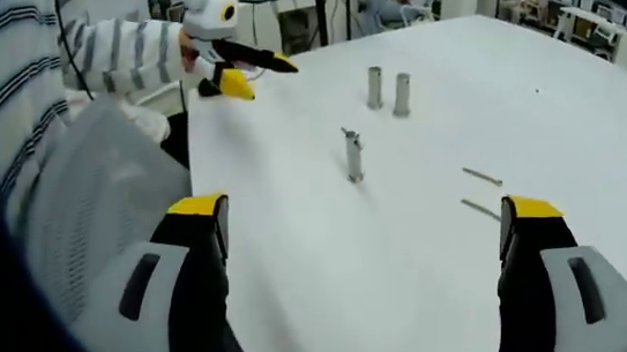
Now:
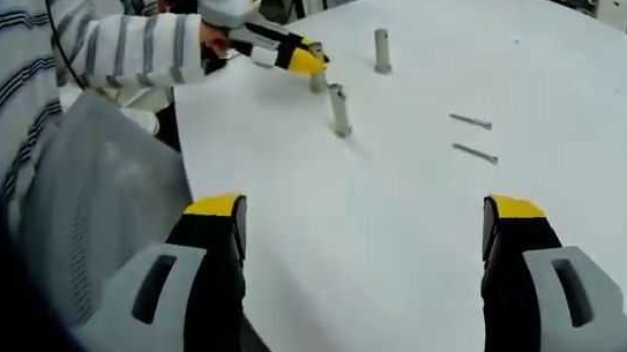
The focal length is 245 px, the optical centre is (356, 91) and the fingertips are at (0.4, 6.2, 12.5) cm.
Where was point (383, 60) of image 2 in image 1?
[402, 105]
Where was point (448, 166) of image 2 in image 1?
[456, 222]
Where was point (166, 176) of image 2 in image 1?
[171, 187]
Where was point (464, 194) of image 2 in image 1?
[467, 251]
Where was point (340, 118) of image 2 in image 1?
[353, 165]
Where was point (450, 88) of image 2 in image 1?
[466, 139]
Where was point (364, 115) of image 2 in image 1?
[377, 161]
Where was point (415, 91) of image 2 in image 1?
[430, 140]
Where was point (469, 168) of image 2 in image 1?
[476, 225]
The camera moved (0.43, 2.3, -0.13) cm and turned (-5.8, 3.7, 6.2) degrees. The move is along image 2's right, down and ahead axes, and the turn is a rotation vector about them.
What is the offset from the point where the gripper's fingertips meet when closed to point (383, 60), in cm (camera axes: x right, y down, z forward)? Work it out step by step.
In image 1: (402, 105)
Lens distortion: small
Corrected for the turn = (402, 105) rotated by (5.8, -3.7, -6.2) degrees = (386, 76)
Shift in y = 76 − 60 = 16 px
Pixels from centre = 76 − 91 = -15 px
Depth = (focal length × move down − pixels from centre × move ahead) / shift = (245 × 2.3 − (-15) × (-0.13)) / 16 = (563.5 − 1.95) / 16 = 561.55 / 16 = 35.1 cm
Right of the camera = (x − centre x) × depth / focal length = (383 − 356) × 35.1 / 245 = 3.9 cm
Down from the camera = (y − centre y) × depth / focal length = (60 − 91) × 35.1 / 245 = -4.4 cm
From the fingertips = (right, down, depth) − fingertips = (3.9, -4.4, 35.1) − (0.4, 6.2, 12.5) = (3.5, -10.6, 22.6) cm
If I closed now, would that point be between the fingertips? no
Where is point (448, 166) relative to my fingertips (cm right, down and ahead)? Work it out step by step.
In image 1: (456, 222)
Lens distortion: too large to triangulate
Estimated depth ≈ 21.9 cm
Right of the camera ≈ 9.0 cm
Down from the camera ≈ 7.3 cm
From the fingertips = (right, down, depth) − fingertips = (9.0, 7.3, 21.9) − (0.4, 6.2, 12.5) = (8.6, 1.1, 9.4) cm
If I closed now, would that point be between the fingertips? no
